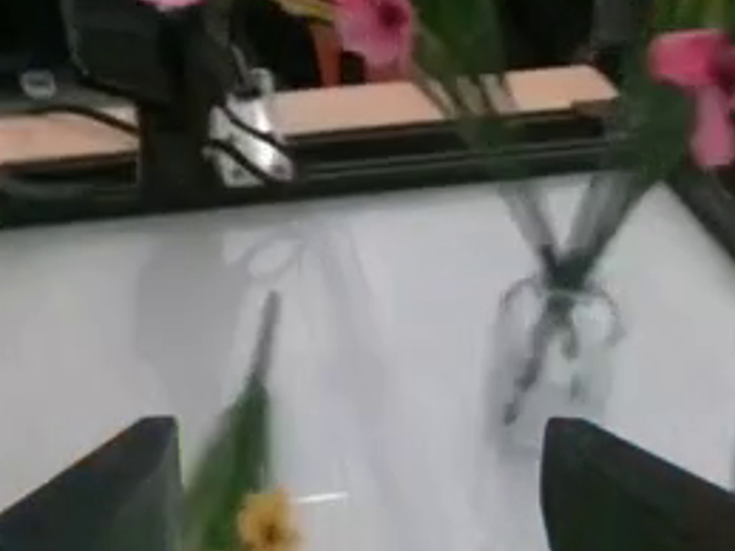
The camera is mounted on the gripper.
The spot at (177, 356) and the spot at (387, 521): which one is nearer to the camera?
The nearer one is the spot at (387, 521).
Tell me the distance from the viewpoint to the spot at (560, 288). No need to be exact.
Somewhere near 45 cm.
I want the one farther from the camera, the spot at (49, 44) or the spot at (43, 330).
the spot at (49, 44)
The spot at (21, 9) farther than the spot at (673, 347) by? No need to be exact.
My estimate is 219 cm.
